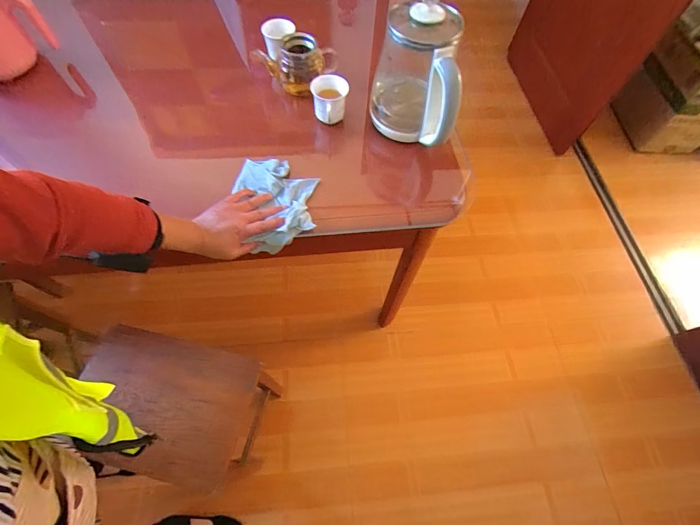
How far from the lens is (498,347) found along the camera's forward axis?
1.256 meters

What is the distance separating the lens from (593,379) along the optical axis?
3.970 ft

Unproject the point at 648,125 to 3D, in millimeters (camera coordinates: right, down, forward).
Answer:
(1327, -610, 1529)

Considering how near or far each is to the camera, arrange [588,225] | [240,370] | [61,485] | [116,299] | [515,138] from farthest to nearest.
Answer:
1. [515,138]
2. [588,225]
3. [116,299]
4. [240,370]
5. [61,485]

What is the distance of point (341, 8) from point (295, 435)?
193.4 cm

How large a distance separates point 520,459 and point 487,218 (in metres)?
0.922

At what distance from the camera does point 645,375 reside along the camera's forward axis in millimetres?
1215

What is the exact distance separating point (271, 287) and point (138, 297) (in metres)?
0.489

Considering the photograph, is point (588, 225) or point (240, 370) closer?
point (240, 370)

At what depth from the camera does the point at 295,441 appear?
43.05 inches

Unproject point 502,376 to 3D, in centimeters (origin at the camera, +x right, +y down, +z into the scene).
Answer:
(53.9, 40.3, 121.2)

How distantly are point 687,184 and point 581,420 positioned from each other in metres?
1.276

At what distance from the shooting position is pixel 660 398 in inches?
46.31

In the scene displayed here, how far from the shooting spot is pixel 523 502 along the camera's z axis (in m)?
1.029

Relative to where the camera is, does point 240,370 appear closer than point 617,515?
Yes

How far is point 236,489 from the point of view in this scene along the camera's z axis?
3.355 ft

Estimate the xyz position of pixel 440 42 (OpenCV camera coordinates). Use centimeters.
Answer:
(13.7, -33.2, 51.9)

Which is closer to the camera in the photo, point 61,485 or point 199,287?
point 61,485

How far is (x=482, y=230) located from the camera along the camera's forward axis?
4.839ft

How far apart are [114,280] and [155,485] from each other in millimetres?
725

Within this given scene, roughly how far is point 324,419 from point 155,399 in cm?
55.6

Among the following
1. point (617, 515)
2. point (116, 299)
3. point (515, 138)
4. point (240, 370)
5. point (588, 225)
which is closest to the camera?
point (240, 370)

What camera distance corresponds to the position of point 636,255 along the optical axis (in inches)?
59.12
